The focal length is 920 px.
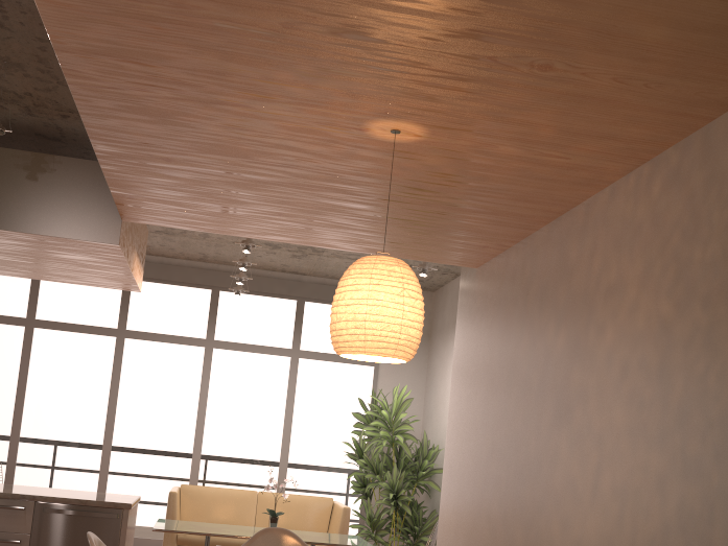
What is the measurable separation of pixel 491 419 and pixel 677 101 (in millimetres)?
2941

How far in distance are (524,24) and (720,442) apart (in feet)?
5.33

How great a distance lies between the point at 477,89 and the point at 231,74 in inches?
38.6

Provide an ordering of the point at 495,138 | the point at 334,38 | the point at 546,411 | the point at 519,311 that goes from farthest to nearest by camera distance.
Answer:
the point at 519,311 → the point at 546,411 → the point at 495,138 → the point at 334,38

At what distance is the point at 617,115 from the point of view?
3.78m

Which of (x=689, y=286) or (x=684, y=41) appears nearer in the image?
(x=684, y=41)

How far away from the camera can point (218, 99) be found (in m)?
4.06

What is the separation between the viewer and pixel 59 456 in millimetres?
10335

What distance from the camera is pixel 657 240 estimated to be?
4.05 m

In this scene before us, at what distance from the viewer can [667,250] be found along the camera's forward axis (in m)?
3.94

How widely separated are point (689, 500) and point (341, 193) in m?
2.66

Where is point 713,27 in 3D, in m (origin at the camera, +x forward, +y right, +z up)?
(3.01, 1.11, 0.77)

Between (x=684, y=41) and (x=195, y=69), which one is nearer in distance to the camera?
(x=684, y=41)

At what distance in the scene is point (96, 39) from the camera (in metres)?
3.57

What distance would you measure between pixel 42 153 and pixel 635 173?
4127 mm

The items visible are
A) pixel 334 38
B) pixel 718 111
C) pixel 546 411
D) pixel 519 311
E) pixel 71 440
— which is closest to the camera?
pixel 334 38

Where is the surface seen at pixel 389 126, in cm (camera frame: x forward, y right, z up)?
(417, 11, 64)

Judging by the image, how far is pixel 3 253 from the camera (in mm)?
7275

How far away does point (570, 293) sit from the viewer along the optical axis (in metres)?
4.97

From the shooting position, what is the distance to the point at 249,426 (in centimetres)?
1075

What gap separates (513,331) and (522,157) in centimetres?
173

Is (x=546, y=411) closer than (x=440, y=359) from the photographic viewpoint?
Yes

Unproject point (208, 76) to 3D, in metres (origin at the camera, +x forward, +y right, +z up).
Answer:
(3.82, -0.63, 0.79)
